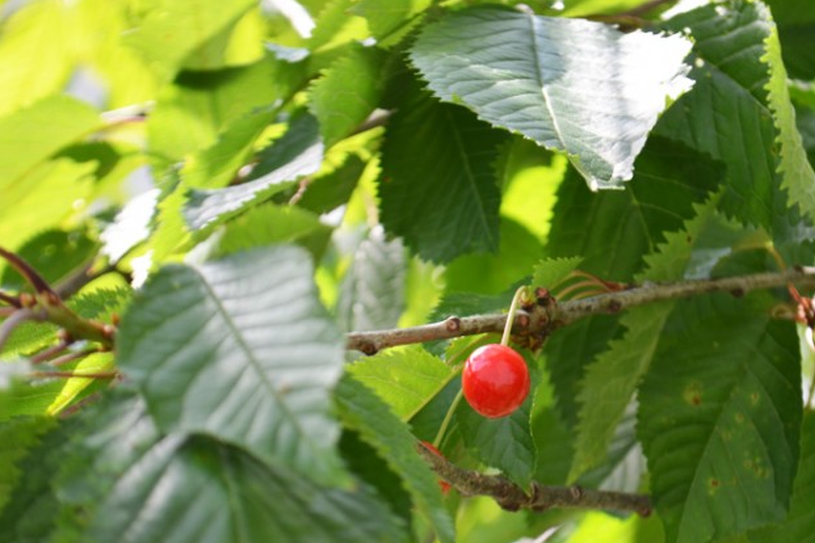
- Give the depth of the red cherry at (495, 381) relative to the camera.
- Roughly 0.450 m from the viewpoint.
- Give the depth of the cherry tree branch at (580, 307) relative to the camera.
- Roughly 0.491 m from the viewpoint.
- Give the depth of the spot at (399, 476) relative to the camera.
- Roughly 0.400 m from the viewpoint.
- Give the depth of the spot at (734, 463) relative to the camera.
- Roughly 0.514 m from the viewpoint.
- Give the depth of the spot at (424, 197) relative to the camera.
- Roughly 0.550 m from the viewpoint.
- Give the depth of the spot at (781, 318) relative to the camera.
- Roughly 0.548 m from the viewpoint.
